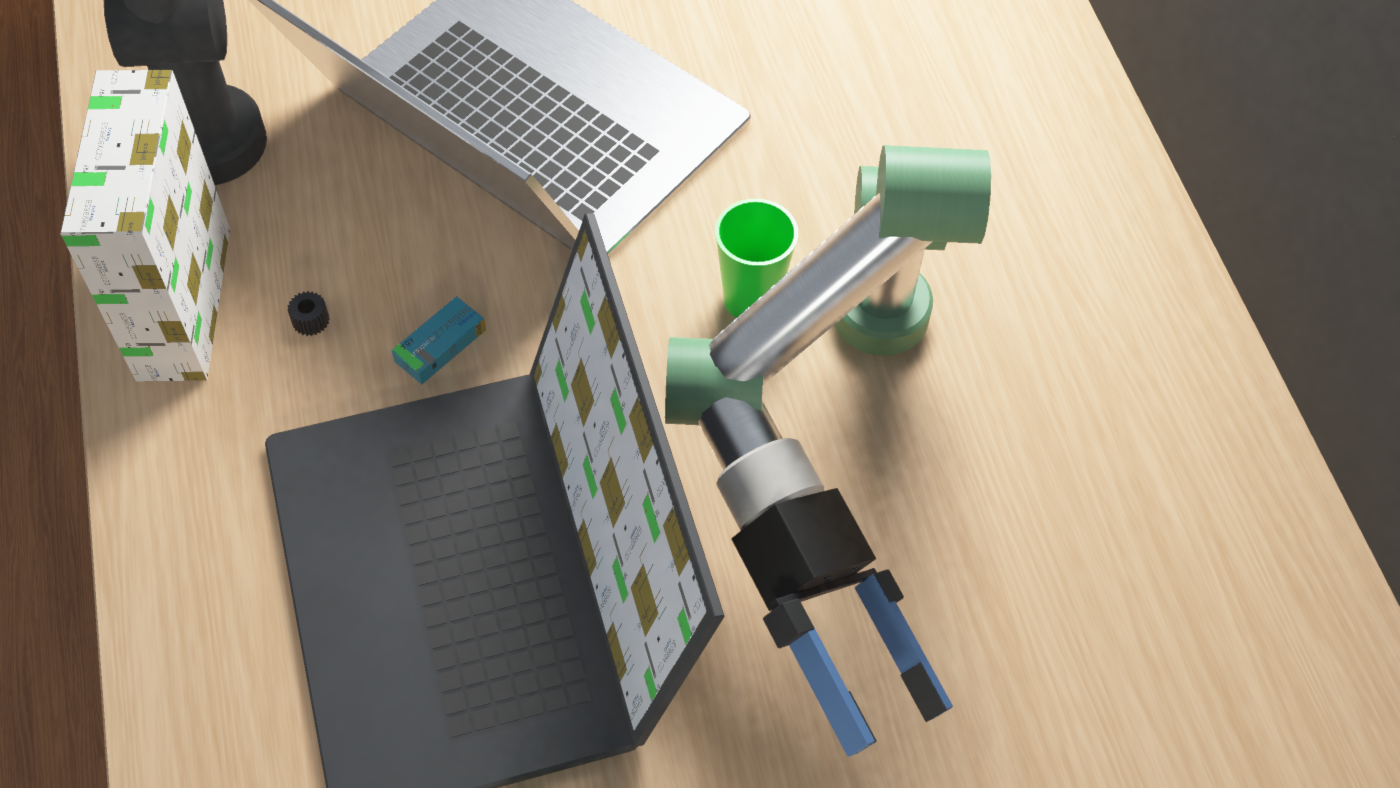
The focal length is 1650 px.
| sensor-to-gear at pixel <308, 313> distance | 1.46 m |
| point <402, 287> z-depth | 1.51 m |
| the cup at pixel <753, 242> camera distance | 1.48 m |
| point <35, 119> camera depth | 2.58 m |
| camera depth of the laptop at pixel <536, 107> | 1.61 m |
